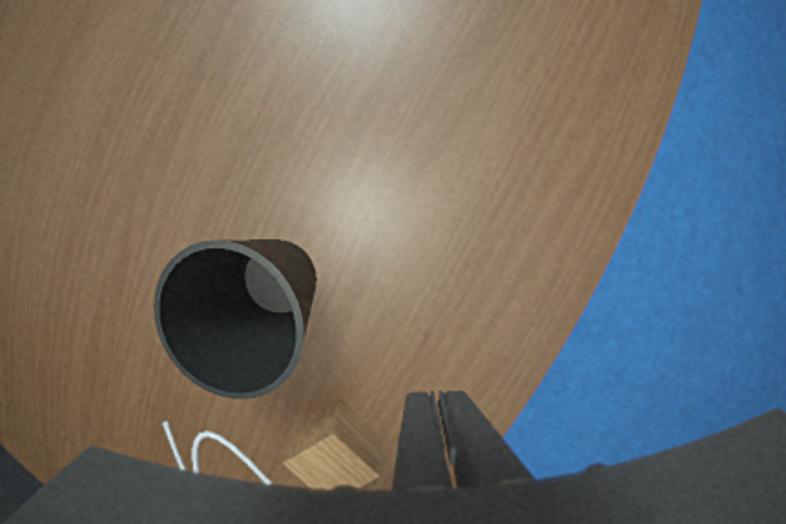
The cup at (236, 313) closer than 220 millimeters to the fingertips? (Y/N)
Y
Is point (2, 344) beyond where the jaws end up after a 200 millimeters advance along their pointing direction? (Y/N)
N
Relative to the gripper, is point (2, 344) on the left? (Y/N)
Y
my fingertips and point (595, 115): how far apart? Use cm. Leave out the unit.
21.2
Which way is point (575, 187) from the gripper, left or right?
right
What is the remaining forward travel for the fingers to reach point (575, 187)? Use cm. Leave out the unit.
13.6
